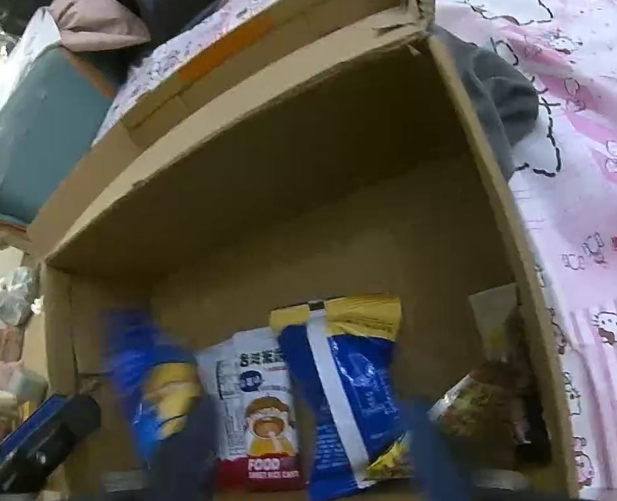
> Along the viewing direction, how far away is the blue-and-yellow packet at (352, 389)?
Maybe 0.184 meters.
> How far is point (312, 481) from me, looking through this camera?
It's about 0.186 meters away.
> does point (489, 318) exceed 0.09 meters in distance from the camera
Return a boolean.
true
